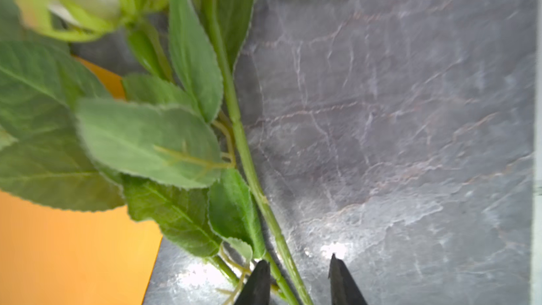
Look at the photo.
gap fingertips the orange paper at pixel [67, 265] (inches)	5.7
